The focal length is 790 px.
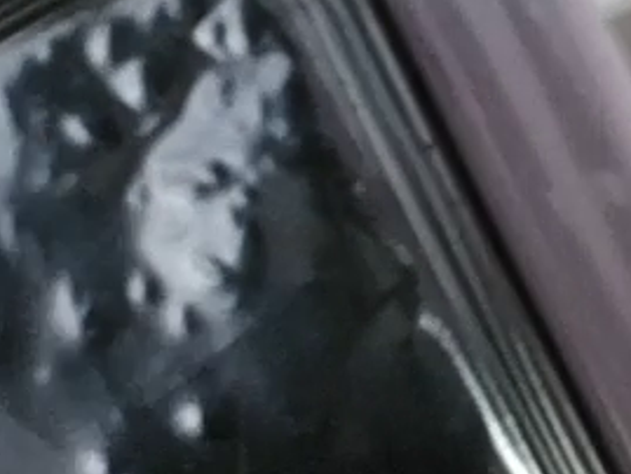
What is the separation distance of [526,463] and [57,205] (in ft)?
0.21

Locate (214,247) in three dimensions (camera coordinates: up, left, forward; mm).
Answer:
(-1, 12, 94)

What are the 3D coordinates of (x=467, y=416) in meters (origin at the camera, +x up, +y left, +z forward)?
(-0.022, -0.018, 0.095)

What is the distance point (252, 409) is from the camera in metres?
0.10

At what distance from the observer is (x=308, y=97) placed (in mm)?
92

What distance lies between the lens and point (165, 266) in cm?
9.4

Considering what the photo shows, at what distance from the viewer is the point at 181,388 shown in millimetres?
96

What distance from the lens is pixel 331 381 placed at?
0.10 m

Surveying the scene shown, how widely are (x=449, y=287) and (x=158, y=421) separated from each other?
1.56 inches

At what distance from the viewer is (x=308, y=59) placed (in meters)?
0.09

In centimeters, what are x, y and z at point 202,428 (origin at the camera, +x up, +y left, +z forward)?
(-2.3, 1.4, 9.6)

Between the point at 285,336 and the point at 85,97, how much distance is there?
3.7 centimetres

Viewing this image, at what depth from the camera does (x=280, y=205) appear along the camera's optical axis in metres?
0.09

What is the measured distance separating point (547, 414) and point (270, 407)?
0.110 feet

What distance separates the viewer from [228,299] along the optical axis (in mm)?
94

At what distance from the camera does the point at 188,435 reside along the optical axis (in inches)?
3.79

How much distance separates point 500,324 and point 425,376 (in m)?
0.01
